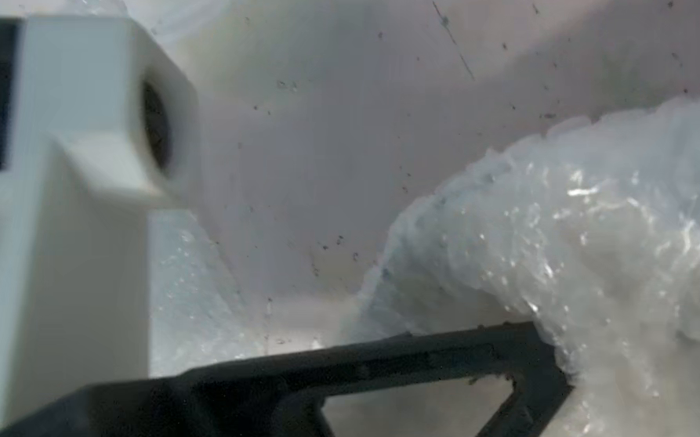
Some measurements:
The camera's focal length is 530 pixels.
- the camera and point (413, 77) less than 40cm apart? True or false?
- True
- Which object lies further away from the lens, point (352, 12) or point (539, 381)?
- Point (352, 12)
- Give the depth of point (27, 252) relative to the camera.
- 12.0cm
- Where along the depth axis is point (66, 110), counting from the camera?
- 12.4cm
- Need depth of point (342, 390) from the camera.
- 10.4cm
